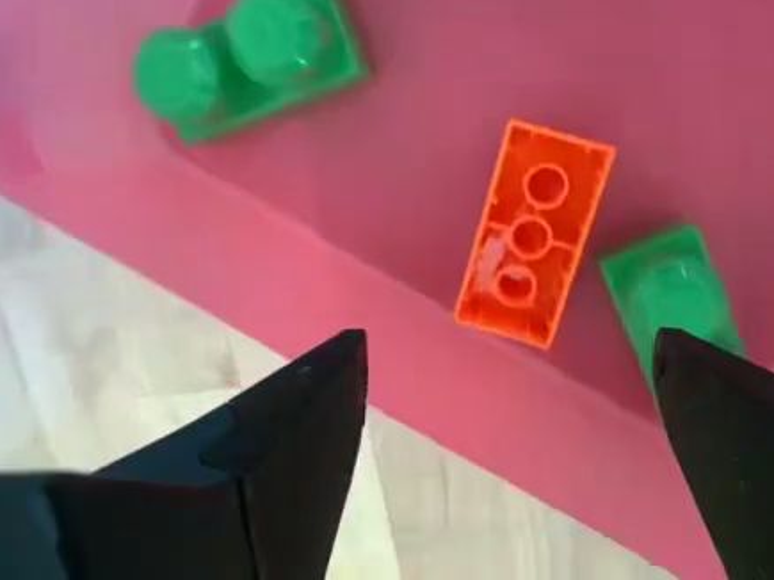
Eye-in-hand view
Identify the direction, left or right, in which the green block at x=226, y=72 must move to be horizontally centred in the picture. right
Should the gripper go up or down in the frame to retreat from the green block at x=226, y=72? down
